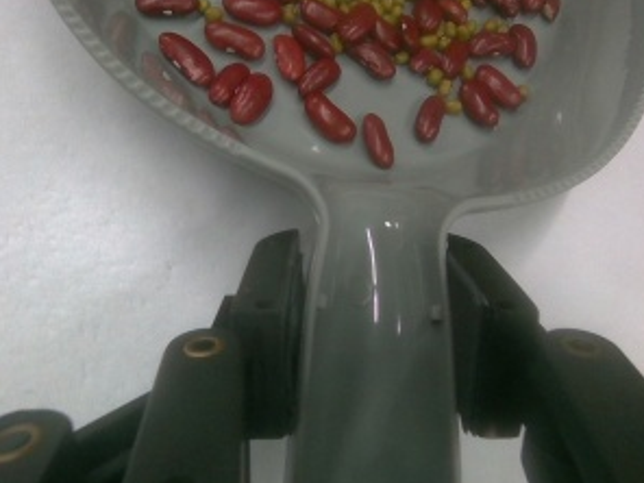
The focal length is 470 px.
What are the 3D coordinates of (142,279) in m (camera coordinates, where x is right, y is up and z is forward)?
(-0.042, -0.009, 0.111)

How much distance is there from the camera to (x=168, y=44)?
110 mm

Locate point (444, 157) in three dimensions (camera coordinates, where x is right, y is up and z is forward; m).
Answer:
(0.033, 0.023, 0.127)

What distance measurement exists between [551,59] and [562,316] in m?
0.08

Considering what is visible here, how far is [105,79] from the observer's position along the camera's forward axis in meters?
0.12

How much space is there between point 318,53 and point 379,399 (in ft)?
0.30

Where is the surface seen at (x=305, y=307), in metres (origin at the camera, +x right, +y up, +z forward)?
(-0.003, -0.012, 0.084)

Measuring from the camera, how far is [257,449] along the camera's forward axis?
3.57 inches

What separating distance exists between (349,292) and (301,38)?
0.08 m

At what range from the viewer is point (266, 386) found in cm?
7.2

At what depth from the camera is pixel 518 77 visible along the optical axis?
5.94 inches

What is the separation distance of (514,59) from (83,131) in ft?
0.43

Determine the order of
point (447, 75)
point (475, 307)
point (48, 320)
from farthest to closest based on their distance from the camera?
point (447, 75) → point (48, 320) → point (475, 307)

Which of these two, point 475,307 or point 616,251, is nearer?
point 475,307

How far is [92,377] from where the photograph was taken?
0.10m

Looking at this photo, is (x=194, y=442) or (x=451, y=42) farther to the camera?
(x=451, y=42)

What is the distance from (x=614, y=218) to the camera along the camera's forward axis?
0.16 meters

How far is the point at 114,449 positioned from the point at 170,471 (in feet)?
0.06

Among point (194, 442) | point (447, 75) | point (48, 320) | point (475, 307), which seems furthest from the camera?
point (447, 75)

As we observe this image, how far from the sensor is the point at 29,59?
0.12 metres

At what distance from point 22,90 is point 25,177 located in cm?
2.3

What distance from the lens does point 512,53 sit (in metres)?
0.15

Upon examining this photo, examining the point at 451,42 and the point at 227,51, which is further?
the point at 451,42
